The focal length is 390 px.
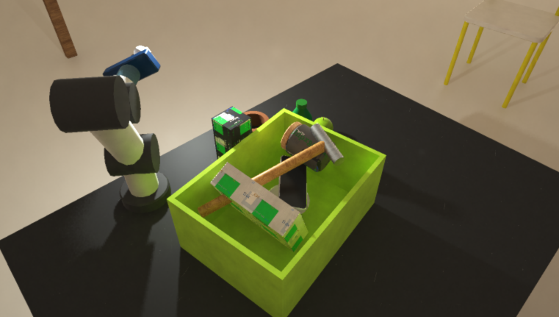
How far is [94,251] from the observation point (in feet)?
3.003

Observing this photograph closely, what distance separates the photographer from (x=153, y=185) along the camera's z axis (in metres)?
0.987

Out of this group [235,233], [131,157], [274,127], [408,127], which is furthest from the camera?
[408,127]

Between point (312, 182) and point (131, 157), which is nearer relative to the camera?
point (131, 157)

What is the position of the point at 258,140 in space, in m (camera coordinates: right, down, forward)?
(-0.053, -0.044, 0.982)

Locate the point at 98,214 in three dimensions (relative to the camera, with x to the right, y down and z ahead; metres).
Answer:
(-0.458, 0.141, 0.994)

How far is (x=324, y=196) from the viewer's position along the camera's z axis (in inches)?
40.80

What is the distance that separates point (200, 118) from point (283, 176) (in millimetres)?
1480

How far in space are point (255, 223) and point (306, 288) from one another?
213 millimetres

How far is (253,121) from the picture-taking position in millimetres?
1246

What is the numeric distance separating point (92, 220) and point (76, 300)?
0.700ft

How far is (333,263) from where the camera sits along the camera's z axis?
89.2 cm

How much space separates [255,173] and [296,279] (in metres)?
0.371

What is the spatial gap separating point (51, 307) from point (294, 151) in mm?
610

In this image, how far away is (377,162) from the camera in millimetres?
890

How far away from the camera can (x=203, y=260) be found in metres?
0.877

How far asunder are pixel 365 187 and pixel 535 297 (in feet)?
3.610

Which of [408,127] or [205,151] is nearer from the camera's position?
[205,151]

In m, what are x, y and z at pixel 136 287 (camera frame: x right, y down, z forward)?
(-0.307, 0.277, 0.850)

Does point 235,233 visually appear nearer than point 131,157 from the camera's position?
No

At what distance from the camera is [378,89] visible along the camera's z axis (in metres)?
1.413

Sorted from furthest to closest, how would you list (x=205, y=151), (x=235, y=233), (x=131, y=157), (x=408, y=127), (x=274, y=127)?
(x=408, y=127) → (x=205, y=151) → (x=274, y=127) → (x=235, y=233) → (x=131, y=157)

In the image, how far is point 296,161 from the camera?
2.815 feet
